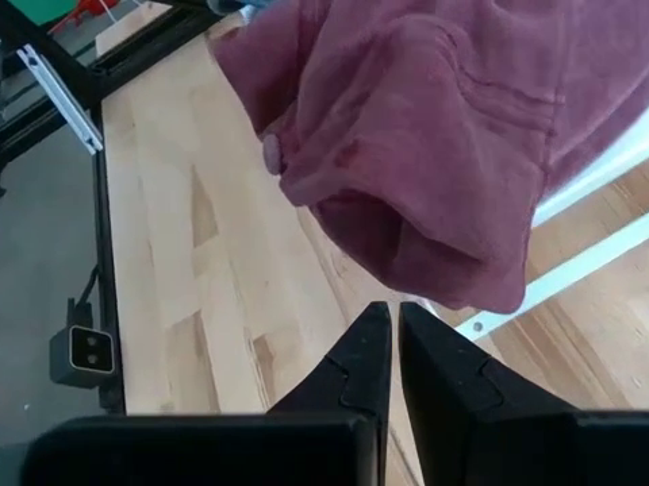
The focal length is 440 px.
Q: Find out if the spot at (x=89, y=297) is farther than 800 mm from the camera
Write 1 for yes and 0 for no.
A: 0
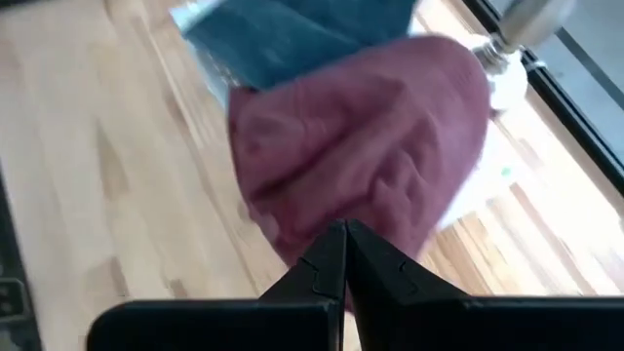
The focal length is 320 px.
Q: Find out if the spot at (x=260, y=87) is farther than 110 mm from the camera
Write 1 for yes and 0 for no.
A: 1
